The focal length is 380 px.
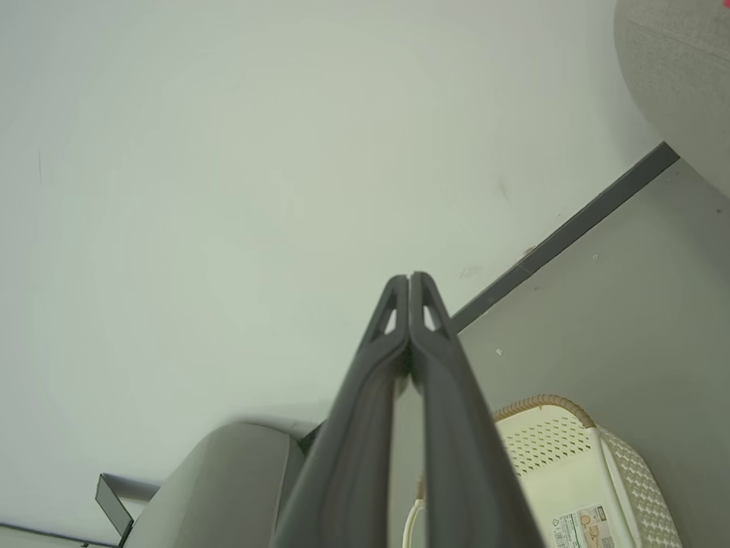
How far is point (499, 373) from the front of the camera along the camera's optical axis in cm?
66.9

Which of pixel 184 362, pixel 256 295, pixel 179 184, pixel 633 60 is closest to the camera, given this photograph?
pixel 633 60

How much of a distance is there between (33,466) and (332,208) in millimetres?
1902

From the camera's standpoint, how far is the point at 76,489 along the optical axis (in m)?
1.449

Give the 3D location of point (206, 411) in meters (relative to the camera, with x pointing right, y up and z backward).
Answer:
(-0.472, -0.412, -1.167)

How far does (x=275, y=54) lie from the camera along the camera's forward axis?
0.464 meters

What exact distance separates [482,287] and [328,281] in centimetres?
30.2

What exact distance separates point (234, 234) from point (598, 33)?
23.74 inches

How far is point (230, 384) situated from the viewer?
3.436ft

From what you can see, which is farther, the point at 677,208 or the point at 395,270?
the point at 395,270

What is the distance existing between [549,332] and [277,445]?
2.900 ft

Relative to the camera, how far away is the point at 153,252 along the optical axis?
2.348ft

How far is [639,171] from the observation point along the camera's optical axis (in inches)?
21.04

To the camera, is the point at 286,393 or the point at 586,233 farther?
the point at 286,393

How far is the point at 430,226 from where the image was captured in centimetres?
63.6

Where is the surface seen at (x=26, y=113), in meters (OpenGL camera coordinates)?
(-0.466, 0.221, -0.531)

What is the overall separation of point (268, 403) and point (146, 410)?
0.390 m

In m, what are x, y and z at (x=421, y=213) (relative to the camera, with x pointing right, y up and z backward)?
(0.096, 0.100, -0.618)

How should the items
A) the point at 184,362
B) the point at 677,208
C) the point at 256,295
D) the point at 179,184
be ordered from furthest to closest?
the point at 184,362 > the point at 256,295 > the point at 179,184 > the point at 677,208

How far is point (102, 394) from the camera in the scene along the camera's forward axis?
3.669ft

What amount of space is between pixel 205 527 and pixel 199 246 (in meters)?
0.671

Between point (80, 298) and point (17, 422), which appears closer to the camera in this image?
point (80, 298)

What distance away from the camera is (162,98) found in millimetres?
512
